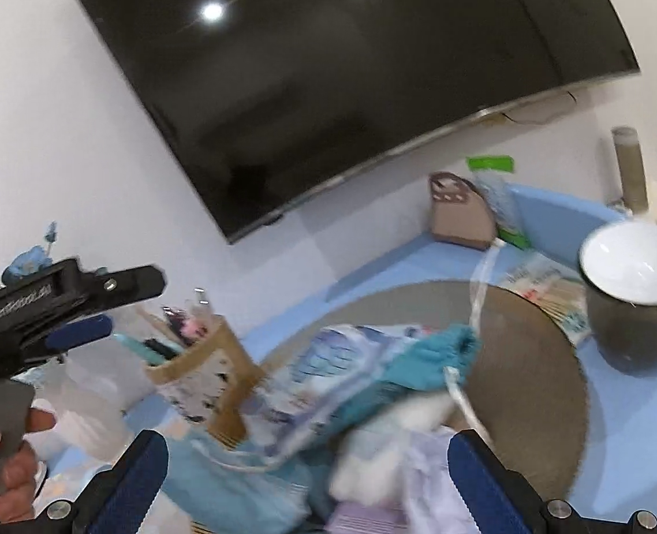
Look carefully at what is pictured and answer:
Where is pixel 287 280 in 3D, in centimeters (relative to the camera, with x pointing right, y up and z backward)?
(-6.6, -2.2, -57.4)

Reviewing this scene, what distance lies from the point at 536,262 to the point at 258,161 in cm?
34.8

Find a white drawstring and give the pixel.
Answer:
(466, 404)

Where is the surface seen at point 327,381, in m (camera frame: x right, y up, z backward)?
(0.000, -0.074, -0.223)

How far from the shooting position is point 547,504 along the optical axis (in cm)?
5.8

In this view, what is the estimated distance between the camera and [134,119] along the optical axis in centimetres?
44.5

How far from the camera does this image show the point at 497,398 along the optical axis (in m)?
0.223

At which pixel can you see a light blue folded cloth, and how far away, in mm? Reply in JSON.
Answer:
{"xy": [244, 496], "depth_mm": 175}

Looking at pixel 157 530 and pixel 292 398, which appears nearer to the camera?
pixel 292 398

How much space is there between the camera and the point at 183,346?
32.0 centimetres

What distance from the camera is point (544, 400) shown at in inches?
7.05

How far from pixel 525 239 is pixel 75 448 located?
87.5cm

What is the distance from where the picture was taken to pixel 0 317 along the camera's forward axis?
4.12 inches

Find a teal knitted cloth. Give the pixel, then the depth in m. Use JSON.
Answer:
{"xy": [429, 363], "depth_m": 0.197}

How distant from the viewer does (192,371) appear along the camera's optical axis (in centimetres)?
28.7

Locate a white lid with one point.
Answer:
(642, 294)

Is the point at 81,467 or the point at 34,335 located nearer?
the point at 34,335

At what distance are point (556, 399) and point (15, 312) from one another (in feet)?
0.923

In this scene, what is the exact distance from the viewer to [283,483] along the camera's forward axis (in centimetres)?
18.5

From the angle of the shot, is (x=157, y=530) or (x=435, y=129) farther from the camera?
(x=435, y=129)

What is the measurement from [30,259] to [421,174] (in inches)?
23.74
